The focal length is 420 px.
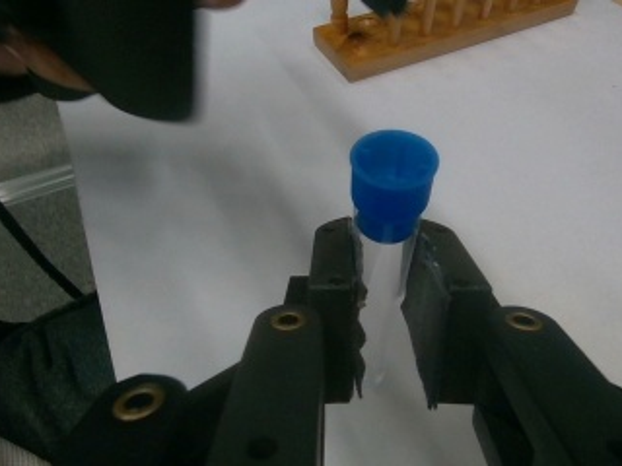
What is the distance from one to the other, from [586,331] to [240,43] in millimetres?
341

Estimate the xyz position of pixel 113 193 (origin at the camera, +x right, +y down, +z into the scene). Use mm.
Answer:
(-123, -25, 273)

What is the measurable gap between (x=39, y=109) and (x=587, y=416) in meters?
1.710

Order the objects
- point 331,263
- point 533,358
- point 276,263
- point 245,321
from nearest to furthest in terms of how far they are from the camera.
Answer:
1. point 533,358
2. point 331,263
3. point 245,321
4. point 276,263

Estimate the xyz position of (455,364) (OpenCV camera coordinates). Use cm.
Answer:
(2.7, 2.4, 7.6)

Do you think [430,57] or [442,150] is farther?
[430,57]

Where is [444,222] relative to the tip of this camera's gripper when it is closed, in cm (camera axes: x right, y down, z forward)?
(6.2, -1.3, 13.1)

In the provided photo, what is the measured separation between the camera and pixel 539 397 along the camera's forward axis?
0.052 metres

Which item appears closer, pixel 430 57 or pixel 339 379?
pixel 339 379

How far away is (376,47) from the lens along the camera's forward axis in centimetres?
33.4

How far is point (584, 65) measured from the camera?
0.330 m

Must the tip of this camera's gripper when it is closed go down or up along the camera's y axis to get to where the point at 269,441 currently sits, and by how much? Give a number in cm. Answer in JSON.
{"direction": "down", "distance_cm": 1.7}

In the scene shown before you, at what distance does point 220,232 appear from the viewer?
0.248 m

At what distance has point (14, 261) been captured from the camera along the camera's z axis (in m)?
1.078

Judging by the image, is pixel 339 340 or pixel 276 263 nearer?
pixel 339 340

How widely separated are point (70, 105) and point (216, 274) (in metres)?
0.204

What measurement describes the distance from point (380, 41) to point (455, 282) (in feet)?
1.026

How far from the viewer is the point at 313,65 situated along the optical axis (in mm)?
349

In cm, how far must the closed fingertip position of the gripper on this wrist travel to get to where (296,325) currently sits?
4.6

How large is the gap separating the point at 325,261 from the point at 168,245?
183 millimetres

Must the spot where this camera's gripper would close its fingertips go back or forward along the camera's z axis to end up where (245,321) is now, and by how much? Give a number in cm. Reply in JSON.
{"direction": "forward", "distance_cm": 10.1}

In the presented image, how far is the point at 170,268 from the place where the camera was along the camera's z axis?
0.235 meters

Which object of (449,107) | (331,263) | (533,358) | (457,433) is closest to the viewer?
(533,358)

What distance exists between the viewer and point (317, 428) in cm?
5.0

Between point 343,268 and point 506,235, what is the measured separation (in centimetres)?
18.9

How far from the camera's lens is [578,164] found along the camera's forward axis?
0.867ft

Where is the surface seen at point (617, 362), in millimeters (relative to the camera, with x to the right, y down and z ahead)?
(143, 61, 187)
